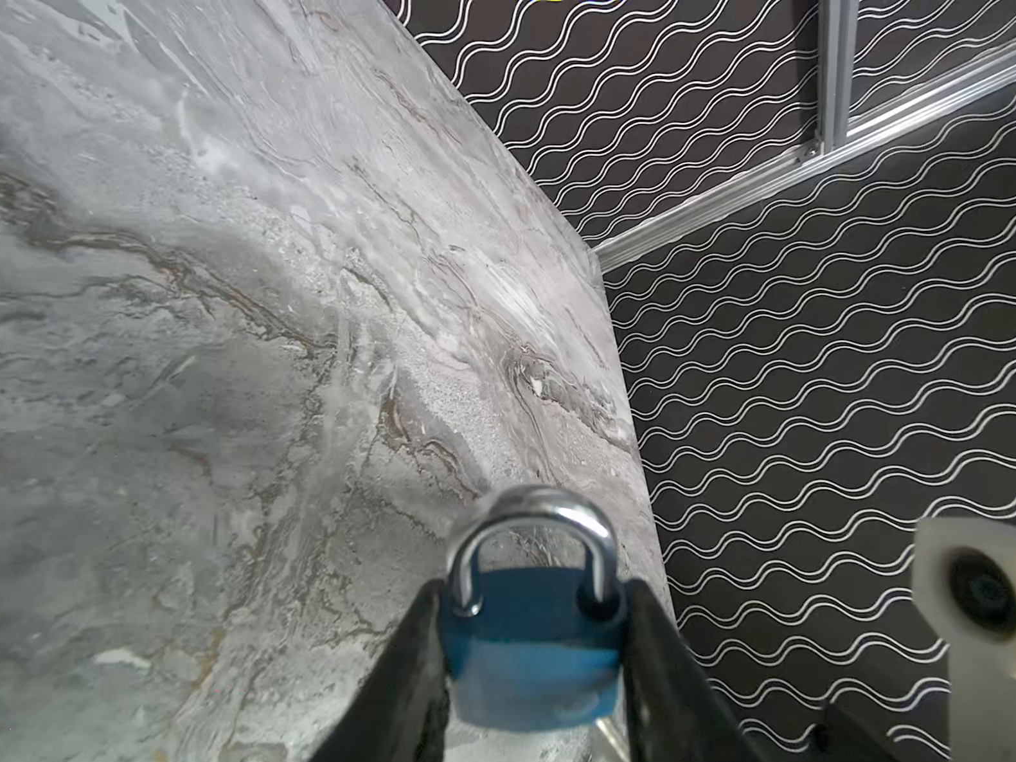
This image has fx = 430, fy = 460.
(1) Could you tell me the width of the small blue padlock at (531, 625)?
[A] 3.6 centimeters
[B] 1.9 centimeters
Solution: A
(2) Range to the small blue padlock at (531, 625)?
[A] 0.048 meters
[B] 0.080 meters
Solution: B
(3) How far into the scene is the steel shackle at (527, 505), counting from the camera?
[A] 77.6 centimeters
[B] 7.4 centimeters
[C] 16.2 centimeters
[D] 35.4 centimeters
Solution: B
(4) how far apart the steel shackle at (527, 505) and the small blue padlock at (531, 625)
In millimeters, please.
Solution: 23 millimeters
